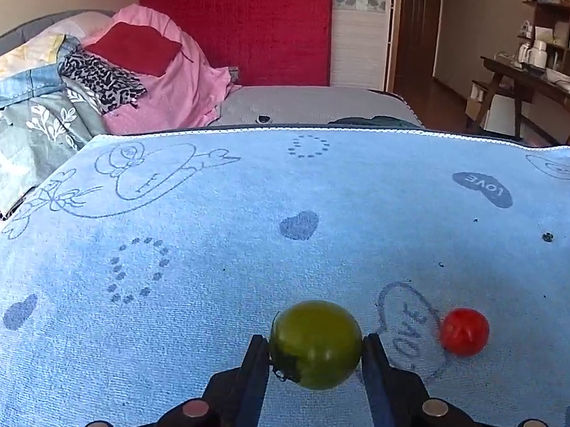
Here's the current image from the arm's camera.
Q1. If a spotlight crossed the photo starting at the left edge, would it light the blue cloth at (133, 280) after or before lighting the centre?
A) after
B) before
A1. B

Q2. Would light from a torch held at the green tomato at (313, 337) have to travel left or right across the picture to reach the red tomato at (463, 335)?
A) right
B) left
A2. A

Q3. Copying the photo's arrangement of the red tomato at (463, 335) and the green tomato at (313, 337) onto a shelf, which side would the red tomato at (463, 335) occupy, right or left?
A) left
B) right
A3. B

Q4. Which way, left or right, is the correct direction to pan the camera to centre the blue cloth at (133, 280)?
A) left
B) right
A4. A

